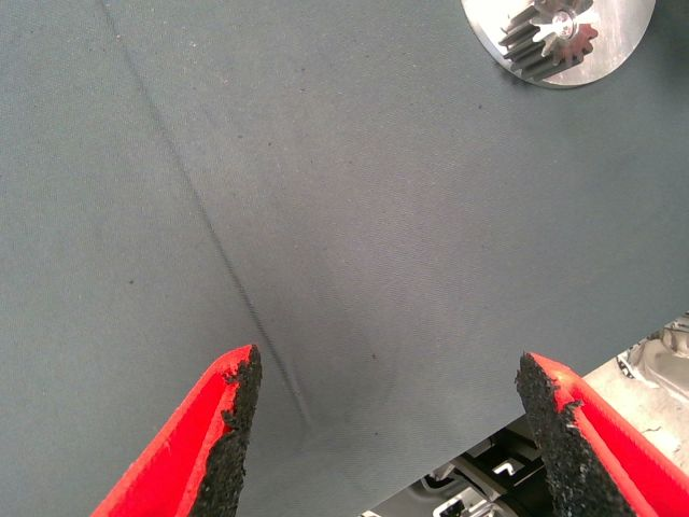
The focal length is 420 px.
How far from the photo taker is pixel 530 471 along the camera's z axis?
57.1 cm

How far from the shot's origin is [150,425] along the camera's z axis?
20.6 cm

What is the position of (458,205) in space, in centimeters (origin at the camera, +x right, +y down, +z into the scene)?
(6.1, -3.3, 24.2)

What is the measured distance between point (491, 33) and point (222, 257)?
0.19 m

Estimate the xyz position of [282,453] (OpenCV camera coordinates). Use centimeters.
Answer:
(-3.8, 10.4, 22.7)

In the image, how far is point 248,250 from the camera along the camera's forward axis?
0.21 metres

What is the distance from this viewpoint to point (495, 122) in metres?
0.24

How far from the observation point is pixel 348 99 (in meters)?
0.22

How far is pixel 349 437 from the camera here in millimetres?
236

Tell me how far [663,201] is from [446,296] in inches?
6.71

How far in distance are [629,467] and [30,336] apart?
228mm

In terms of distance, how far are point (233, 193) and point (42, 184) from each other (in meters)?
0.08

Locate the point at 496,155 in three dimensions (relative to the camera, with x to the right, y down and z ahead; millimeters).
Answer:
(85, -63, 246)

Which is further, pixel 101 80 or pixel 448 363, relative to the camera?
pixel 448 363

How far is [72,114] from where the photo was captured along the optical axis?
0.19 meters

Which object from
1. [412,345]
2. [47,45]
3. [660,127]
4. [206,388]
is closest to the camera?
[206,388]

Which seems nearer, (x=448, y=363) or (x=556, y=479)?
(x=556, y=479)

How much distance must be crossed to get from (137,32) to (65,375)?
0.16 metres

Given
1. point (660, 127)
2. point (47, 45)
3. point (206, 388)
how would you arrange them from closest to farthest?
point (206, 388) → point (47, 45) → point (660, 127)

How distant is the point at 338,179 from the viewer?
22.2cm

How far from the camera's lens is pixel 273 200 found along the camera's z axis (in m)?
0.21

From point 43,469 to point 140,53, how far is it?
20.0 cm

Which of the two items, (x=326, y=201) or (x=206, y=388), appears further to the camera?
(x=326, y=201)
